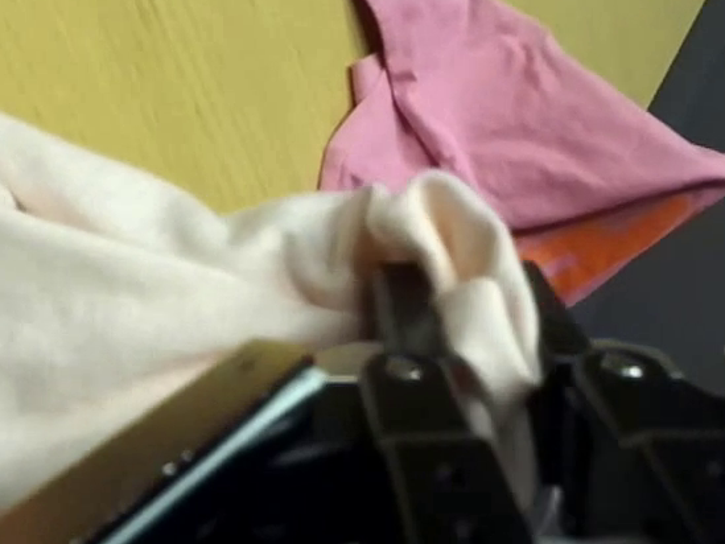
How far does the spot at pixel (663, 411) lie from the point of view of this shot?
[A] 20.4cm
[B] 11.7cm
[B] 11.7cm
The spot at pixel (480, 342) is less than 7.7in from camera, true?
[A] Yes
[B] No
[A] Yes
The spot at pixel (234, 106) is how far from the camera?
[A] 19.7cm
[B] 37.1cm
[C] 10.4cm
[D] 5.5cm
[B] 37.1cm
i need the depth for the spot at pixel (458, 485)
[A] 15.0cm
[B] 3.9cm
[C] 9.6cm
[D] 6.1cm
[C] 9.6cm
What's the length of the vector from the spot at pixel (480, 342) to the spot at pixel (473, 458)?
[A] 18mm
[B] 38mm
[B] 38mm
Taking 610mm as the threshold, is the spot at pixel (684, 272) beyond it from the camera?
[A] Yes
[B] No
[A] Yes
